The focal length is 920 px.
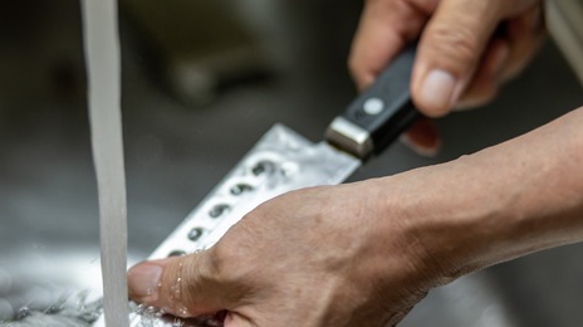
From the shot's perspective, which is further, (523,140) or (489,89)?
(489,89)

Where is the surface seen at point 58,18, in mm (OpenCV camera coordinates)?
(-189, -118, 746)

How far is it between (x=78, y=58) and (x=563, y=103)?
0.38 metres

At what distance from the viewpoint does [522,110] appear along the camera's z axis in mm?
713

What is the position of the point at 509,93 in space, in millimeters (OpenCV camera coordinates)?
(169, -54, 722)

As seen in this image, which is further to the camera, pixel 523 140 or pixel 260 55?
pixel 260 55

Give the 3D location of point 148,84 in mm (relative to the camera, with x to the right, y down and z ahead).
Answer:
(-115, -63, 740)

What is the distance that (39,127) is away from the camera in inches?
28.3

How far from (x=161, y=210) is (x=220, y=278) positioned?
0.27 meters

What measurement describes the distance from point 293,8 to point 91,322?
34cm

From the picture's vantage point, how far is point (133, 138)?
2.36 ft

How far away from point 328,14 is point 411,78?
18 cm

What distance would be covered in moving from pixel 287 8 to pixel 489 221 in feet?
1.35

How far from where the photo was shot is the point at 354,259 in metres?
0.44

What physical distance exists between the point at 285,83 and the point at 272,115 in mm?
32

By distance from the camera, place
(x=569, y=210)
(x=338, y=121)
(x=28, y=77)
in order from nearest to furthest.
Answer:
(x=569, y=210)
(x=338, y=121)
(x=28, y=77)

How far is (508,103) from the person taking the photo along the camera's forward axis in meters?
0.72

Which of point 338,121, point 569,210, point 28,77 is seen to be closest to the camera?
point 569,210

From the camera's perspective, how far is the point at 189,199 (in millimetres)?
715

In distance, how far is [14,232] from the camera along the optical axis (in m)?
0.69

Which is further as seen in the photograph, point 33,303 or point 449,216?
point 33,303

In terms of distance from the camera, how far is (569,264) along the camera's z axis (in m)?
0.67

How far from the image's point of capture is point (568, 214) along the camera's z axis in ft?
1.36
